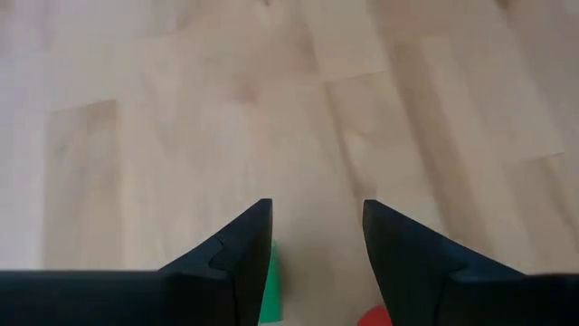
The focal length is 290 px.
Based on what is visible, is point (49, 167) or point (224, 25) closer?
point (49, 167)

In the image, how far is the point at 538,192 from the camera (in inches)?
6.90

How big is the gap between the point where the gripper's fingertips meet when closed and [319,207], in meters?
0.066

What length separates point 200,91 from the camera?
19.8 centimetres

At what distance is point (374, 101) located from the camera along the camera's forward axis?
19.4 centimetres

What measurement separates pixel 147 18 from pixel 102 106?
0.245ft

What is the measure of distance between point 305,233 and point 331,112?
3.11 inches

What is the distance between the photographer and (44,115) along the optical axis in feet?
0.638

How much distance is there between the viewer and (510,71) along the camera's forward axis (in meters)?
0.198

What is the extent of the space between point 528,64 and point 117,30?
0.293m

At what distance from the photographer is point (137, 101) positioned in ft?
0.644

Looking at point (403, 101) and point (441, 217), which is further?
point (403, 101)

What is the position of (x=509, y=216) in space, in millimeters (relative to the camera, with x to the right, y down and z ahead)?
(129, 30, 172)

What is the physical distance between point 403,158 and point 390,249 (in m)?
0.111

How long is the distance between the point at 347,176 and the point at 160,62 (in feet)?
0.496

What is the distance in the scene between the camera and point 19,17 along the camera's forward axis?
217 millimetres

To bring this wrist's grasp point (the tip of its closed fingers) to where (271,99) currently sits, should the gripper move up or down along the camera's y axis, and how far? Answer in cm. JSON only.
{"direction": "up", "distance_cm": 6.3}

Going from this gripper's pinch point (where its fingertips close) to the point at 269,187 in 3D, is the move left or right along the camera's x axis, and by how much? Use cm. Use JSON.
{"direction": "left", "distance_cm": 2.4}

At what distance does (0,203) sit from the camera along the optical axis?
0.584 feet

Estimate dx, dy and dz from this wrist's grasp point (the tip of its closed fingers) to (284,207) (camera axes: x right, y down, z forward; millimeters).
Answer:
(-15, 6, 66)

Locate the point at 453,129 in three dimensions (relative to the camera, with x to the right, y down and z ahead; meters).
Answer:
(0.104, -0.024, 0.188)

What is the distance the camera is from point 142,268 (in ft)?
0.547

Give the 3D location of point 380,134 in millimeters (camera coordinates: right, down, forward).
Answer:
(57, -20, 187)

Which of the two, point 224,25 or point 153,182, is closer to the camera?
point 153,182

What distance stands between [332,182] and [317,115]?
4.5cm
